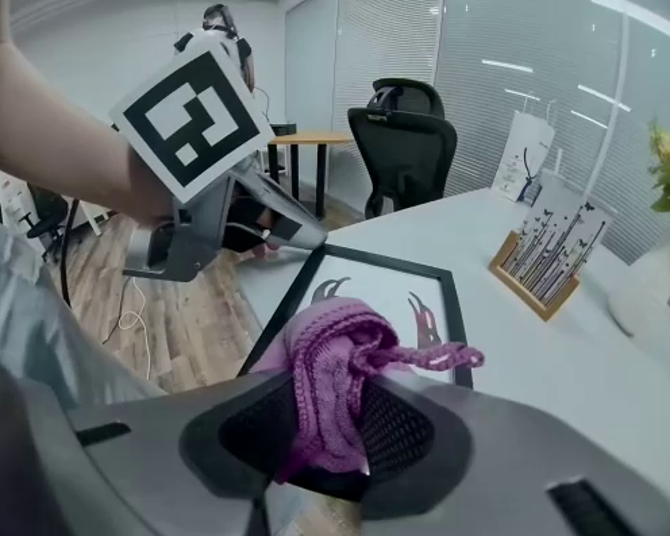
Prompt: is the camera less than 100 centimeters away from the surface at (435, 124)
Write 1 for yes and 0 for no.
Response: 1

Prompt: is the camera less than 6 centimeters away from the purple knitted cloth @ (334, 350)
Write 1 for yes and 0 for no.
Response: 0

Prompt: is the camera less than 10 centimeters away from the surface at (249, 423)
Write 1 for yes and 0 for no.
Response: 1

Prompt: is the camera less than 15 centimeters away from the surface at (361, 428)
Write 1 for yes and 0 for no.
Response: 1

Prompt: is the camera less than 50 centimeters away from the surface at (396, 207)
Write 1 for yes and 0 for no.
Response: 0

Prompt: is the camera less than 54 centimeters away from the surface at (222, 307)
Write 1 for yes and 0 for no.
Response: 0

